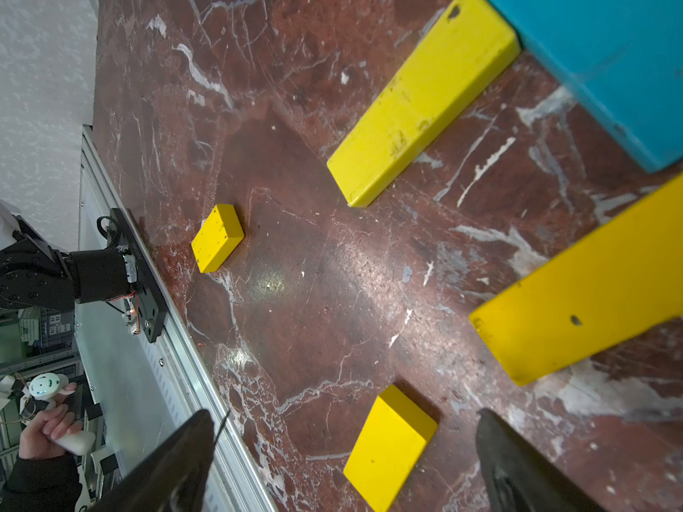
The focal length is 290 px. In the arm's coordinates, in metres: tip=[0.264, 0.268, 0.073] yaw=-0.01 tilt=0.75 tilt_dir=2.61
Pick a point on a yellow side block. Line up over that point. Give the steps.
Yellow side block: at (675, 253)
Where the gripper would land: (426, 352)
Error right in the image ≈ 0.076 m
Error up in the image ≈ 0.055 m
Image right, in the arm's axes = (cos(yaw), sin(yaw)) = (cos(-0.01), sin(-0.01)) = (1.000, -0.010)
Image up, in the arm's axes = (-sin(yaw), cos(yaw)) = (0.010, 1.000)
Move = error right × image right + error up × image up = 0.076 × (1.000, -0.010) + 0.055 × (0.010, 1.000) = (0.077, 0.054) m
New position = tip + move = (0.264, 0.268) + (0.077, 0.054) = (0.341, 0.322) m
Length of the move = √(0.077² + 0.054²) = 0.094 m
Lined up before moving (within 0.02 m)? 0.094 ≥ 0.02, so no
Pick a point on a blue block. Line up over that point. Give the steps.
Blue block: at (658, 65)
Where the gripper would land: (426, 352)
Error right in the image ≈ 0.069 m
Error up in the image ≈ 0.103 m
Image right, in the arm's axes = (cos(yaw), sin(yaw)) = (cos(-0.01), sin(-0.01)) = (1.000, -0.010)
Image up, in the arm's axes = (-sin(yaw), cos(yaw)) = (0.010, 1.000)
Move = error right × image right + error up × image up = 0.069 × (1.000, -0.010) + 0.103 × (0.010, 1.000) = (0.070, 0.102) m
New position = tip + move = (0.264, 0.268) + (0.070, 0.102) = (0.334, 0.370) m
Length of the move = √(0.070² + 0.102²) = 0.124 m
Lined up before moving (within 0.02 m)? 0.124 ≥ 0.02, so no
